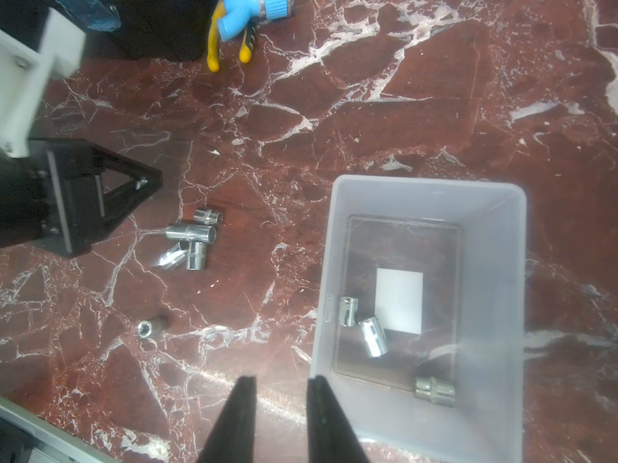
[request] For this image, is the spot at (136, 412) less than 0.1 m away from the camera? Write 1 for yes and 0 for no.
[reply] 0
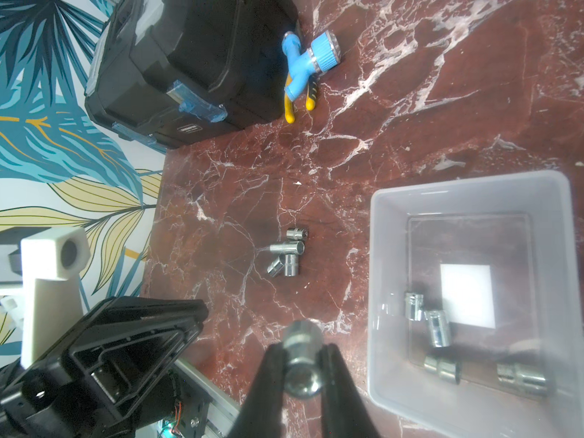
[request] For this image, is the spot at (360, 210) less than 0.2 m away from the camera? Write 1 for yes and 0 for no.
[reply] 0
